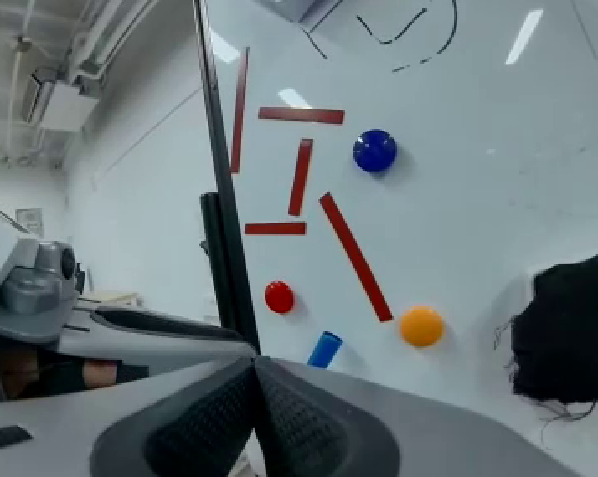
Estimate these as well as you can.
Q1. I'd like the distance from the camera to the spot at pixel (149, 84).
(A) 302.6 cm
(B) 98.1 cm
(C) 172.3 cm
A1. (C)

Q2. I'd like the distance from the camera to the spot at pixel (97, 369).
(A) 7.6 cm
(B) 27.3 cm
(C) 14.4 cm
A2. (A)

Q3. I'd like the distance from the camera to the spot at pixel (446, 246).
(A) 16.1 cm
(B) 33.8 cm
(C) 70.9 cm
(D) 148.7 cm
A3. (A)

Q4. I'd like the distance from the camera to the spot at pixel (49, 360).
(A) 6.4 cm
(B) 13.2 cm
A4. (A)

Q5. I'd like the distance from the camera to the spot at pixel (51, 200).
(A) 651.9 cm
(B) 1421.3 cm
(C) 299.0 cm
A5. (C)

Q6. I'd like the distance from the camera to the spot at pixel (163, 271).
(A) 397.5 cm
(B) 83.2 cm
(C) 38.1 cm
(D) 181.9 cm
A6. (D)

